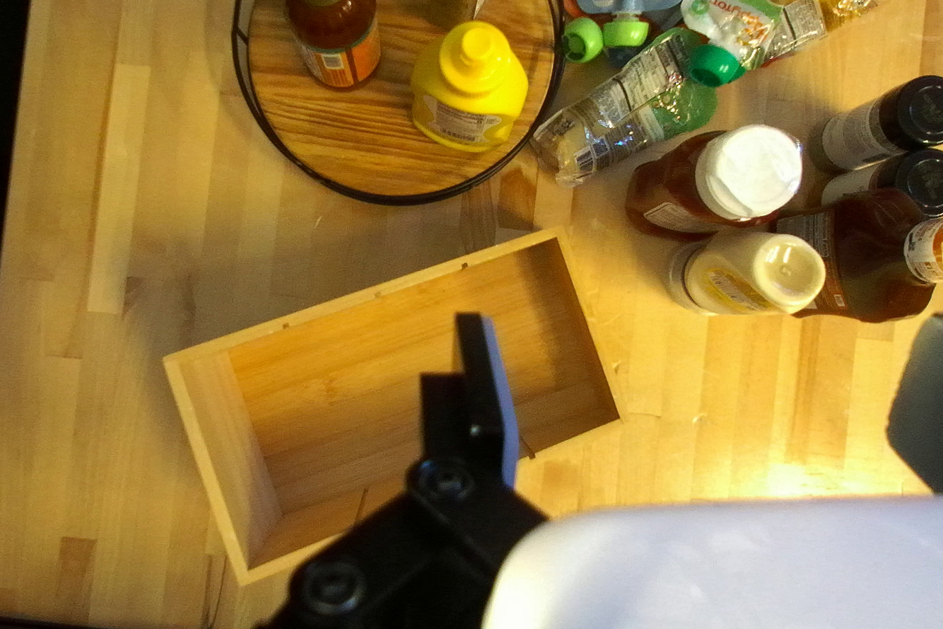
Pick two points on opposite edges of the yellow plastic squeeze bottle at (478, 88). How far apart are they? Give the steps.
Actual size ≈ 6.9 cm
Edge pixels: (414, 67), (523, 103)
Size in pixels = √((523 - 414)² + (103 - 67)²) = 115 px
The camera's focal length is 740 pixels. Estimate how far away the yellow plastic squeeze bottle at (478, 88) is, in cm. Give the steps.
Depth = focal length · actual size / size in pixels = 740 · 6.9 / 115 = 44.4 cm
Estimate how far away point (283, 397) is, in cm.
56.2
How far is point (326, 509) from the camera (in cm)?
52.4
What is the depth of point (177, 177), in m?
0.579
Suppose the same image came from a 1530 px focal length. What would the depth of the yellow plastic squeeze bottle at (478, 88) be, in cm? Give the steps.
Depth = focal length · actual size / size in pixels = 1530 · 6.9 / 115 = 91.8 cm
